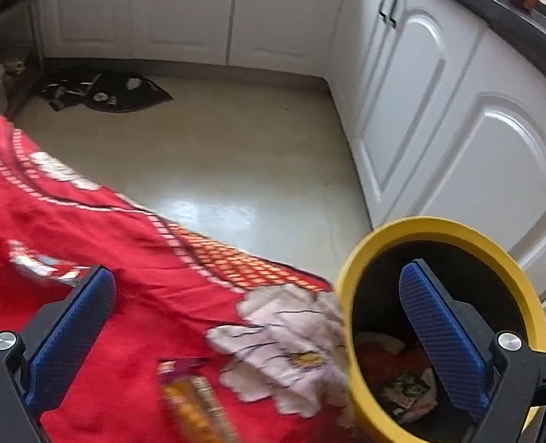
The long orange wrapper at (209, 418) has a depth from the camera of 157 millimetres.
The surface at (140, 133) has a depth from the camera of 1145 millimetres.
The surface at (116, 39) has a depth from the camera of 1190 millimetres.
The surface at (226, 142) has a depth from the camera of 1195 millimetres.
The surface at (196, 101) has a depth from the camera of 1310 millimetres.
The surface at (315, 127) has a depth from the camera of 1325 millimetres.
